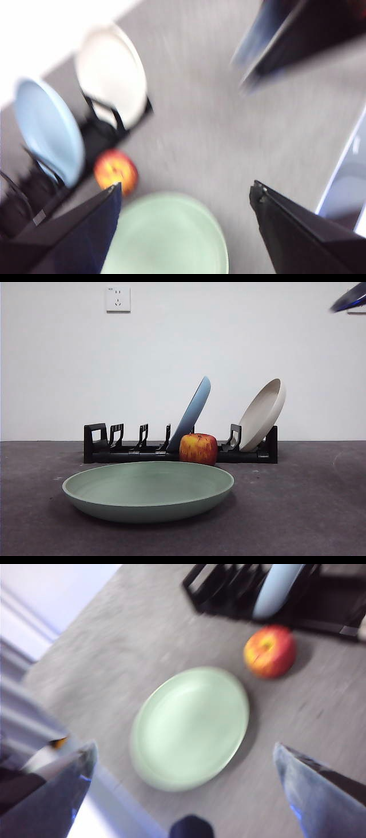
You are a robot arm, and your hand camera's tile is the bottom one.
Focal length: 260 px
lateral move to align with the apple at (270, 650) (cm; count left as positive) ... -12
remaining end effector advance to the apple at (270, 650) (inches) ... 10
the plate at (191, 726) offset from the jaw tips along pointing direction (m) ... 0.27
